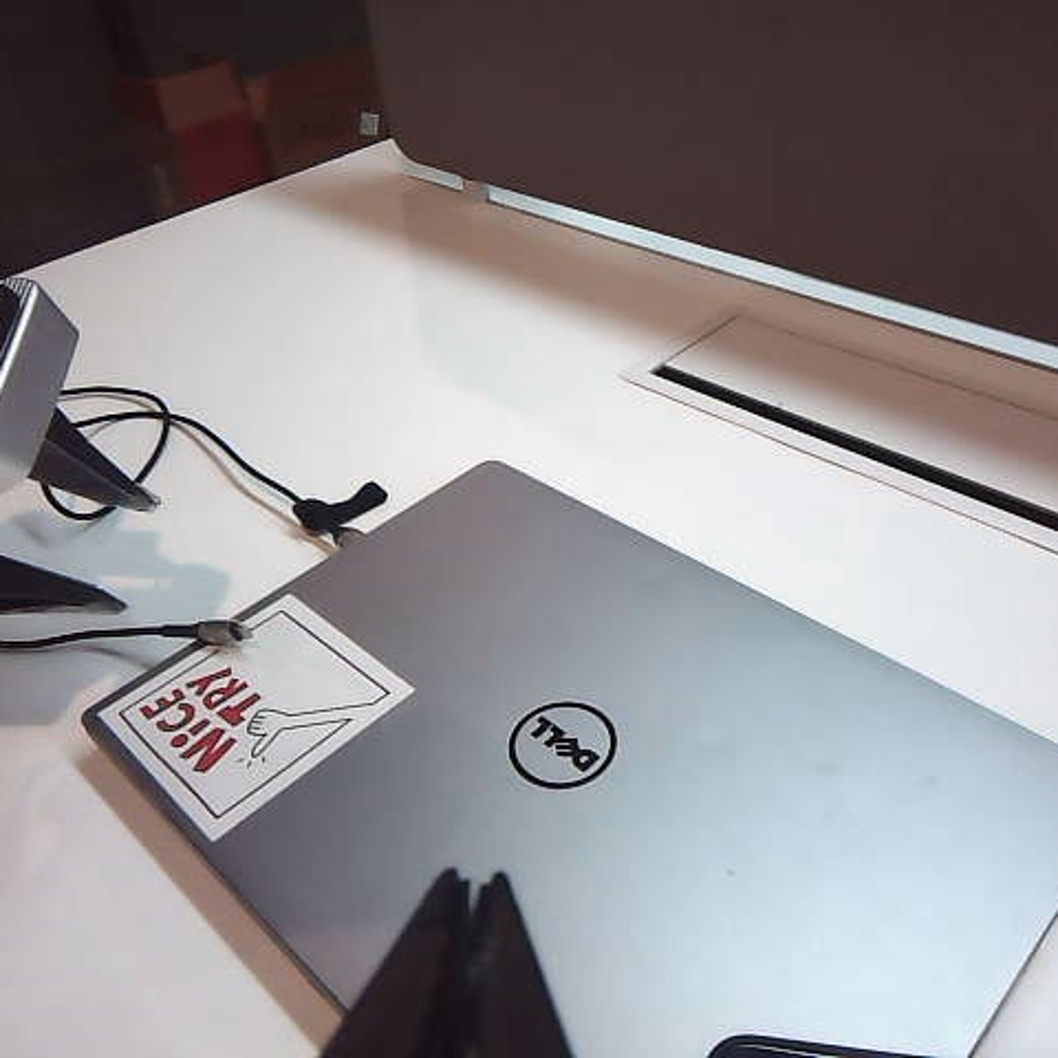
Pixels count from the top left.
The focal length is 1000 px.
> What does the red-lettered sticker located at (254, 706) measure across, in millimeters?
I'd estimate 90 millimeters.
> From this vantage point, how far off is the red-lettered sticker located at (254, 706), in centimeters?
I'd say 39.7 centimeters.
